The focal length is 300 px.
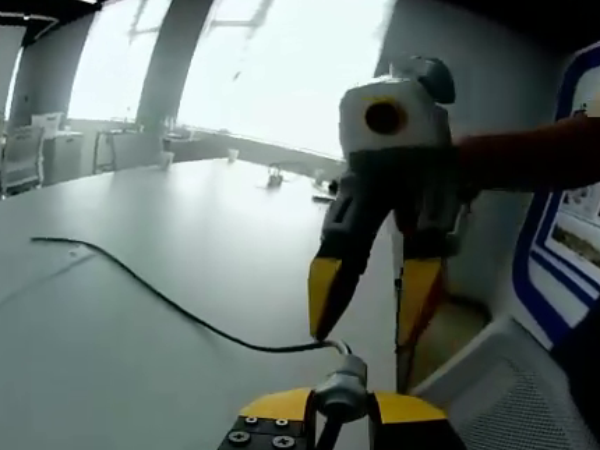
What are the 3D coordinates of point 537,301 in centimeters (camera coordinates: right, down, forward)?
(149.8, 45.2, 137.7)

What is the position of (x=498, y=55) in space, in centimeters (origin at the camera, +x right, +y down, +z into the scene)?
(155.3, -149.8, 174.1)

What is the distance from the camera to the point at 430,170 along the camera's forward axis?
0.607ft

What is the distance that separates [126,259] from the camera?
19.19 inches

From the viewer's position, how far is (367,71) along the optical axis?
2283 millimetres

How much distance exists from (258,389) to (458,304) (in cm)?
246.2

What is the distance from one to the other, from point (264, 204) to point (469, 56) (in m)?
2.148

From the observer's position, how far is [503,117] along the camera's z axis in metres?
1.856

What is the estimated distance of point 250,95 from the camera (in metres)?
2.686

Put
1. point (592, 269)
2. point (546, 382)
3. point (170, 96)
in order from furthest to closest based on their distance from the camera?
point (170, 96)
point (592, 269)
point (546, 382)

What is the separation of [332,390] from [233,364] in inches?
10.36

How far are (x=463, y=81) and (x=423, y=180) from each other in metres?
2.415

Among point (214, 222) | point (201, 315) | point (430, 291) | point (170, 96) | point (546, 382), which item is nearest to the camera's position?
point (430, 291)

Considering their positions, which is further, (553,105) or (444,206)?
(553,105)

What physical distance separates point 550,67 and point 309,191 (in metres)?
2.353

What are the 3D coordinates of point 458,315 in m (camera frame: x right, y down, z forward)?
(1.283, 0.725, 2.074)

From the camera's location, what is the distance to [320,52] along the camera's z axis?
2378mm

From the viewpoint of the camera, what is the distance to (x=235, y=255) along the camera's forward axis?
610mm

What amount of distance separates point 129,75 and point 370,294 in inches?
163.87

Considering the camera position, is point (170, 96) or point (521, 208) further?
point (170, 96)

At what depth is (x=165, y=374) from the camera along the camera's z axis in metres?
0.279

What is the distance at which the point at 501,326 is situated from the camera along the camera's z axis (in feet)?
0.797

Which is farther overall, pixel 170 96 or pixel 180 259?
pixel 170 96
